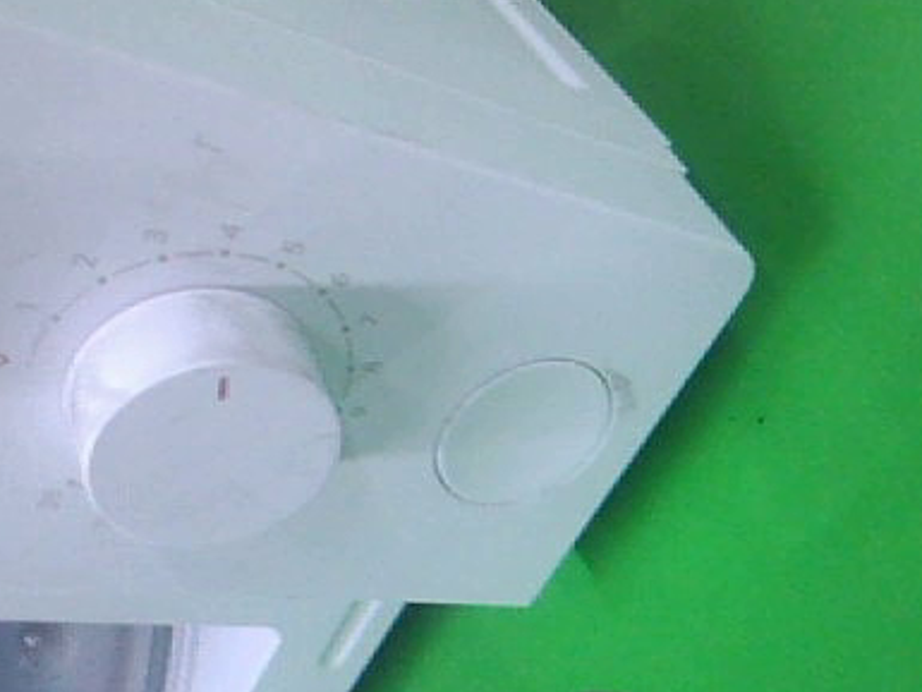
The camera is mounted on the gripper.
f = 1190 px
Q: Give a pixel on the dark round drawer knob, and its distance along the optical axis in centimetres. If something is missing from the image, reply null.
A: null
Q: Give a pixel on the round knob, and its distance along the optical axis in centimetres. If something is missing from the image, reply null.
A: (x=204, y=417), 16.3 cm
